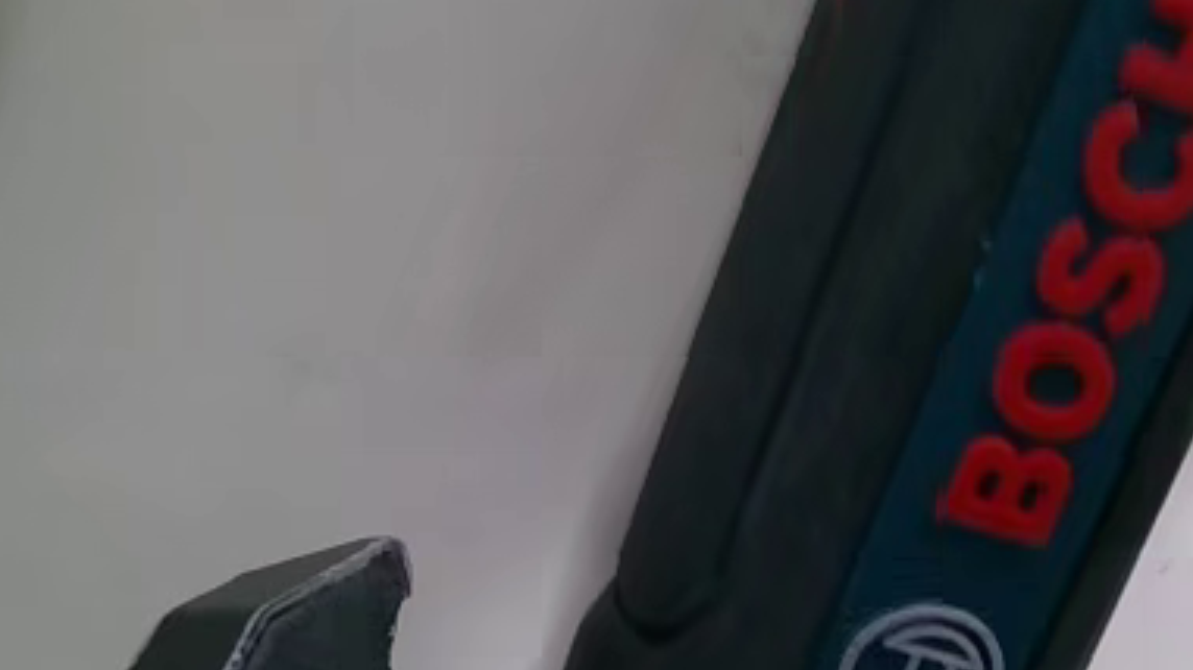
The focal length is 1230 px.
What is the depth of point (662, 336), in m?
0.110
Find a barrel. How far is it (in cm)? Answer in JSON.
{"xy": [1056, 383], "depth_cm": 7.7}
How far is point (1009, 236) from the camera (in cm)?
7.6
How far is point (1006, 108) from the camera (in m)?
0.077
